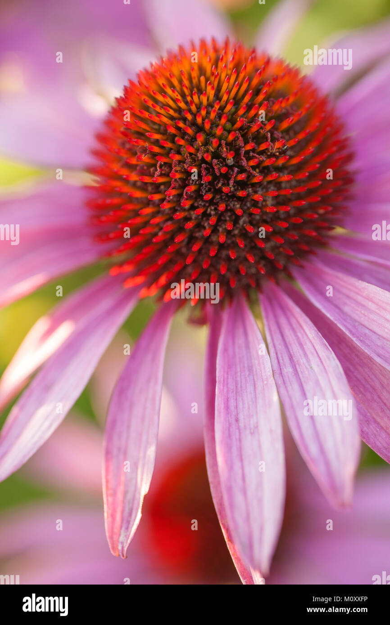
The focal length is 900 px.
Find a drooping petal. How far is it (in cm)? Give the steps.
Position in the image: (248, 437)
Opposite edges: (237, 301), (265, 574)
Size in pixels = sqrt((265 - 237)**2 + (574 - 301)**2) = 274 px
Real size ~ 3.6 cm
Distance = focal length * real size / size in pixels = 900 * 3.6 / 274 = 11.8 cm
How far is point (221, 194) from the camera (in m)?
0.13
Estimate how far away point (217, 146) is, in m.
0.13
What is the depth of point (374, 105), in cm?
15.8
